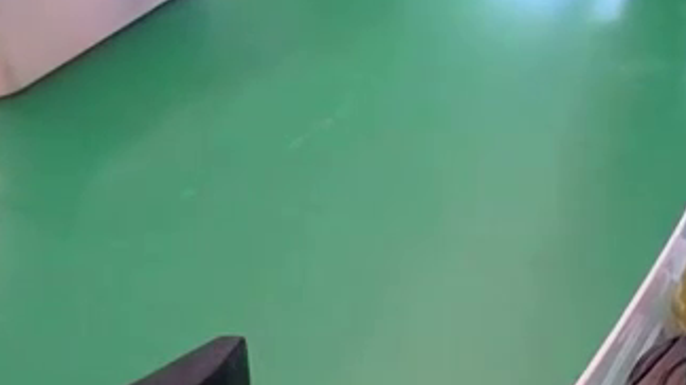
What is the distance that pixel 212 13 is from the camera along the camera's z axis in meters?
0.48

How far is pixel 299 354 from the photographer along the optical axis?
28.1cm

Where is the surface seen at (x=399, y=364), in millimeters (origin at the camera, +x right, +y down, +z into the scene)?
(23, 71, 275)

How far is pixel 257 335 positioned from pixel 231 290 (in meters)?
0.03

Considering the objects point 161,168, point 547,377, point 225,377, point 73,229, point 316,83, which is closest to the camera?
point 225,377

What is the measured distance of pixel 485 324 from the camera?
0.944ft

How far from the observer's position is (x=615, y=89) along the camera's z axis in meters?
0.41

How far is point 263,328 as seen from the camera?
0.29m

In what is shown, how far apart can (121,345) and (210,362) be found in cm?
21.2

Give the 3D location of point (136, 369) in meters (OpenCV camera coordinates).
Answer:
(-0.083, 0.072, 0.278)

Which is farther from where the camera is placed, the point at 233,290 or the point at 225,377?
the point at 233,290

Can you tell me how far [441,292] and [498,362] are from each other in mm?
42

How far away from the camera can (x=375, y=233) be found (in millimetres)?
328

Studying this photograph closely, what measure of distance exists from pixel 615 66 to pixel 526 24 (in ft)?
0.22

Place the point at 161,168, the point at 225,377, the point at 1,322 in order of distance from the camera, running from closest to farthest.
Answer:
the point at 225,377
the point at 1,322
the point at 161,168

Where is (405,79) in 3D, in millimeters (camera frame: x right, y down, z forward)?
(38, -67, 417)

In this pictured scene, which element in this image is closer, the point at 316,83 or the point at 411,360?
the point at 411,360

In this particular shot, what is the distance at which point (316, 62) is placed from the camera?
17.01 inches

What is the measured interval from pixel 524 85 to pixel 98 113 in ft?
0.81

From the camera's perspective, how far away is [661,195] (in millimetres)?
340

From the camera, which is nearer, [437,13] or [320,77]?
[320,77]

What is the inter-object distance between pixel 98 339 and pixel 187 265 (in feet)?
0.17

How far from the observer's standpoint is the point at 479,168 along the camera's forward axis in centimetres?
35.9
